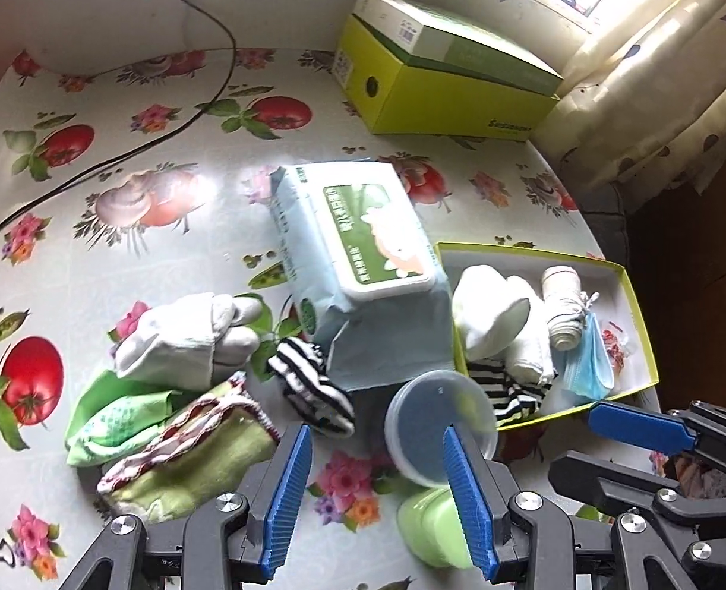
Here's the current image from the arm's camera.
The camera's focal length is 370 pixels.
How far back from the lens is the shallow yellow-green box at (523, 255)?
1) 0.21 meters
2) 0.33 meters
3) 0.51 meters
2) 0.33 meters
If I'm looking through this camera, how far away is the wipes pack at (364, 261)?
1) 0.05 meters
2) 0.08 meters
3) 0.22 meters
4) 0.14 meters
3) 0.22 meters
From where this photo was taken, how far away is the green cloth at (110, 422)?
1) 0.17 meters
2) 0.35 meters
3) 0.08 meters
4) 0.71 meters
1) 0.17 meters
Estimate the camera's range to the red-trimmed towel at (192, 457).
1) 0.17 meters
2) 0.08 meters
1) 0.17 meters
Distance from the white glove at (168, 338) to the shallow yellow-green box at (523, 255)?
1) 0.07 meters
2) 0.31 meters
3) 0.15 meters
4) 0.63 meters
2) 0.31 meters
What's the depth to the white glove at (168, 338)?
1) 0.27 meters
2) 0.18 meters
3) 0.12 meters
2) 0.18 meters
